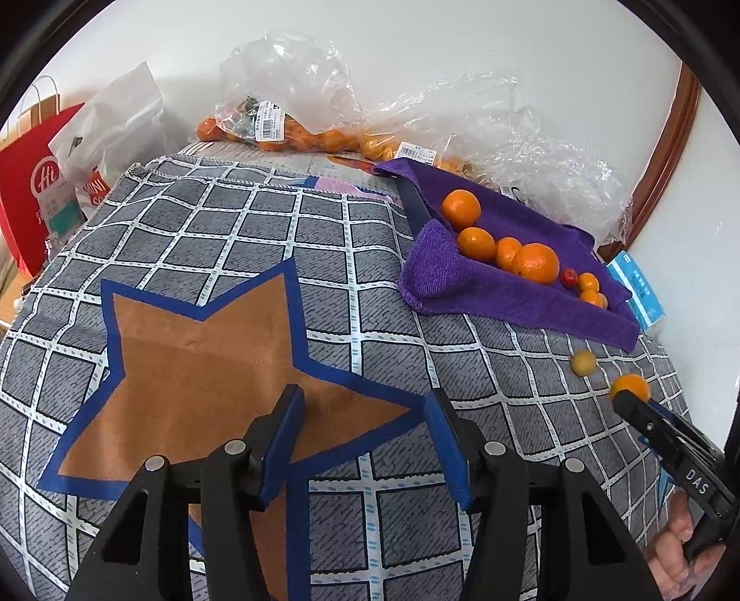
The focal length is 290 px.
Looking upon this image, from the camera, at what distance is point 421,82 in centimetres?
33.5

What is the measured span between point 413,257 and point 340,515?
151mm

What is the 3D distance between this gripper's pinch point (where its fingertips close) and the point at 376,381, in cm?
0.9

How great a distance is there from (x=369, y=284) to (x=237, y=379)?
0.319 feet

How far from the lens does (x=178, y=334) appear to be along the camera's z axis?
117mm

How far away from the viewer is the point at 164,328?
115 millimetres

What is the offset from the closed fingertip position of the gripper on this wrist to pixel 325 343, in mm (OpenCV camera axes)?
(-19, -24, 11)

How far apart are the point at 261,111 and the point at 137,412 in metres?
0.33

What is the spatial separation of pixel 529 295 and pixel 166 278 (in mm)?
243

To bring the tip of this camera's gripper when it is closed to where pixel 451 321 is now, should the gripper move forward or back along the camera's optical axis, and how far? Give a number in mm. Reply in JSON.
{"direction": "forward", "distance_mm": 52}

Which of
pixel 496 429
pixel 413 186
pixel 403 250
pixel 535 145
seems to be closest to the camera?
pixel 496 429

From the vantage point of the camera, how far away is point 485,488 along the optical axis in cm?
6.3

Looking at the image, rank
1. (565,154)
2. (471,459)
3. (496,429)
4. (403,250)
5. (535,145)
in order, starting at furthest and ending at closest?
(535,145)
(565,154)
(403,250)
(496,429)
(471,459)

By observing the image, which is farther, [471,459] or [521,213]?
[521,213]

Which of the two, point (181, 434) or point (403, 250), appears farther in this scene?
point (403, 250)

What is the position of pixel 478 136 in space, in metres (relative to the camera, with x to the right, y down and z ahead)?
(0.180, -0.296, 0.357)

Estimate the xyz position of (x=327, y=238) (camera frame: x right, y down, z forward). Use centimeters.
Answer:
(-2.8, -6.1, 20.1)

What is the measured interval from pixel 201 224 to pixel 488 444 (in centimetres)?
21.9

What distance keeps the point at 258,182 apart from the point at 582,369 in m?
0.34

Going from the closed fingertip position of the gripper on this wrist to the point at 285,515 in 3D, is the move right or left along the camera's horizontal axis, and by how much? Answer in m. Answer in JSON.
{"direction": "left", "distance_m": 0.029}

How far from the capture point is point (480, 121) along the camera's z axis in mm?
344

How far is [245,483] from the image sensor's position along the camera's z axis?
0.06 meters

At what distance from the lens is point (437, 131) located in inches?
13.55

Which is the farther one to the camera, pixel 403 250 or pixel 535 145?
pixel 535 145

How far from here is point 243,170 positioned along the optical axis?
23.8 centimetres

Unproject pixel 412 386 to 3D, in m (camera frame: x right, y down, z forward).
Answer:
(0.023, 0.032, 0.138)

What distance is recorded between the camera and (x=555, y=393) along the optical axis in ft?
0.56
